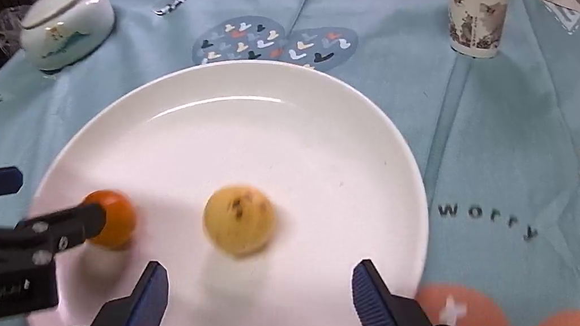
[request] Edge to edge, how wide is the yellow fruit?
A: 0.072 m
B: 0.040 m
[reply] B
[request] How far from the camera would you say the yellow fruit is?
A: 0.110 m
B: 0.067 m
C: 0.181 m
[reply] C
